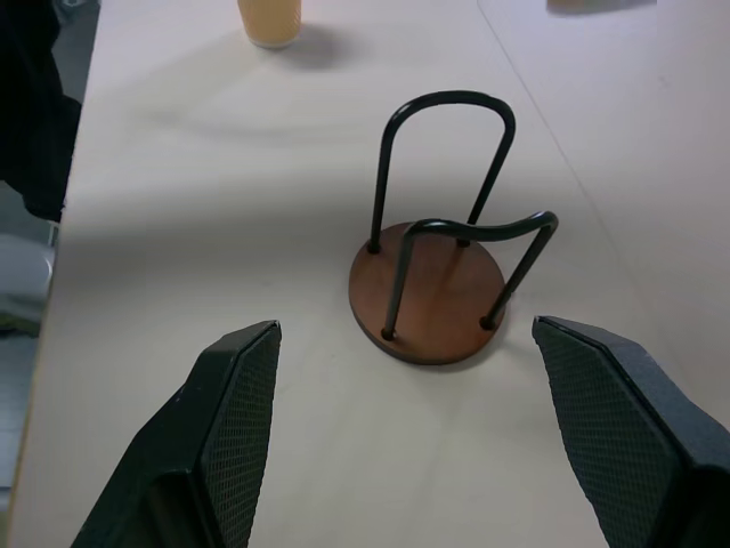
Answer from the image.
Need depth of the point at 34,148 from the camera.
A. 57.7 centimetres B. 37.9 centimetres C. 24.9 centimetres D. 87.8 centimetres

D

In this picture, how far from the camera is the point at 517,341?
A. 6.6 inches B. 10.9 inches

B

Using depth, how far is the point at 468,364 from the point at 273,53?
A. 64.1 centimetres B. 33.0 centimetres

B

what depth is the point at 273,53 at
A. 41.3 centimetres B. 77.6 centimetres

A

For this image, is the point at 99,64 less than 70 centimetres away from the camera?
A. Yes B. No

A

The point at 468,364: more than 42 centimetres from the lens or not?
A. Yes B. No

B

